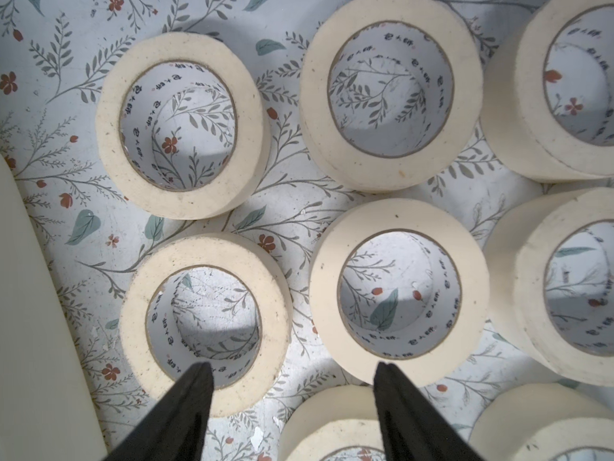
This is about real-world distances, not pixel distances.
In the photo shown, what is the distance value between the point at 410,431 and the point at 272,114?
19.9cm

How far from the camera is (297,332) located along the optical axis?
0.22m

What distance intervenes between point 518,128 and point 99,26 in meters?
0.32

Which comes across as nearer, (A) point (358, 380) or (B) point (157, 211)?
(B) point (157, 211)

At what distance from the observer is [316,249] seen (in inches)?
7.76

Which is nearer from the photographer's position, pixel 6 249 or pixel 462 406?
pixel 6 249

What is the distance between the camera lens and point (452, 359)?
0.18 m

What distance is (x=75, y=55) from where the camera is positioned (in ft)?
0.68

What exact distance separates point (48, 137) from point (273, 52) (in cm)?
19.6

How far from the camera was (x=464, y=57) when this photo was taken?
6.75 inches

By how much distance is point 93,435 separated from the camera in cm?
20.4

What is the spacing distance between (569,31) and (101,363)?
16.98 inches

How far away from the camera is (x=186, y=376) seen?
83 millimetres

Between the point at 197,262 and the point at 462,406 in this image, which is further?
the point at 462,406

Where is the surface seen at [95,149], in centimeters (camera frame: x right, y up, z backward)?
(-17.4, 6.2, -21.0)

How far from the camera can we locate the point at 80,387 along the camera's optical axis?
0.20m

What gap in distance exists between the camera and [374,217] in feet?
0.58

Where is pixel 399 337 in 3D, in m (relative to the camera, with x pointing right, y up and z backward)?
(0.069, -0.075, -0.205)

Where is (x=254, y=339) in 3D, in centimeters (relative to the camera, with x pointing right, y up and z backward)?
(-4.3, -8.3, -21.8)

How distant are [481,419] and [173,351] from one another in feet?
0.81

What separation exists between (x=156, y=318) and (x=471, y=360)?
0.24 meters
